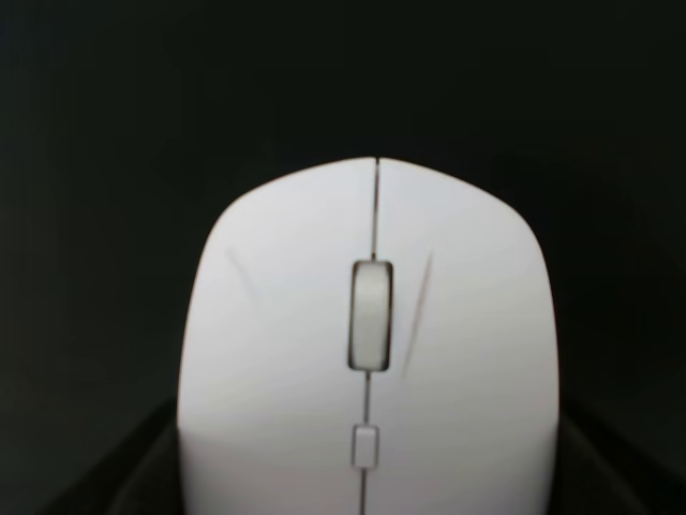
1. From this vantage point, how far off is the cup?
No cup visible
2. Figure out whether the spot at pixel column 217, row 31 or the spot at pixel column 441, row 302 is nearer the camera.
The spot at pixel column 441, row 302
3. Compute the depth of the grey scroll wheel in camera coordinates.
104 mm
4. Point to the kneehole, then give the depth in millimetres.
No kneehole in this image
